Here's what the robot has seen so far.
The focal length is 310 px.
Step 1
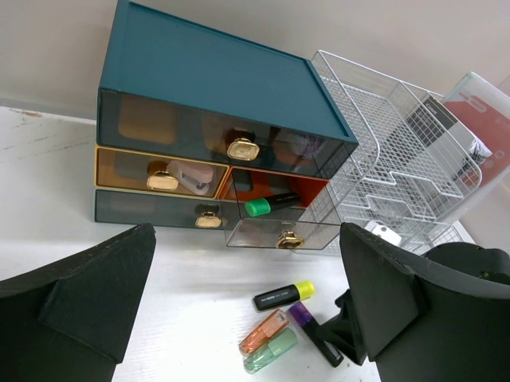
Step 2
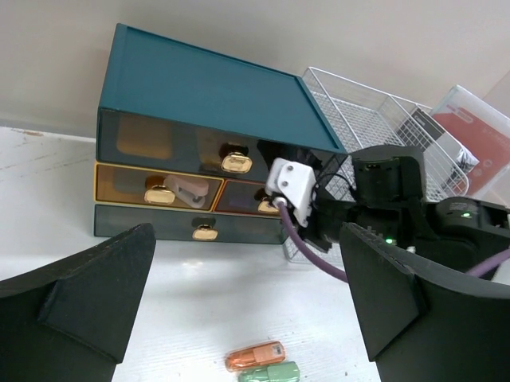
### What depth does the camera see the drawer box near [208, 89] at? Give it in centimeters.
43.1 cm.

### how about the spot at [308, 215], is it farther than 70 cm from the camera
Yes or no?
No.

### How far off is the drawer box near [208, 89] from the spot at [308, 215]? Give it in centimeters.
22.1 cm.

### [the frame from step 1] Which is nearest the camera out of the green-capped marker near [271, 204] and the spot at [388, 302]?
The spot at [388, 302].

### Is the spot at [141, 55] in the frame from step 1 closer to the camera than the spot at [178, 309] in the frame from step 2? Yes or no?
Yes.

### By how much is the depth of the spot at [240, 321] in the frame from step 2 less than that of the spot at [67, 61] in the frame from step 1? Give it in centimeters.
7.8 cm.

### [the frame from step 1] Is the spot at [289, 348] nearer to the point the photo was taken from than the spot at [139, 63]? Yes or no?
No.

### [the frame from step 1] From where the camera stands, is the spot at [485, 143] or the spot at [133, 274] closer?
The spot at [133, 274].

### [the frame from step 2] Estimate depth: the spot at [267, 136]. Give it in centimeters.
39.9 cm.

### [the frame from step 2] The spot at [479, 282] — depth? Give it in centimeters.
7.5 cm.

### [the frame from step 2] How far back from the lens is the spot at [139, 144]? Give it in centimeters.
36.2 cm.

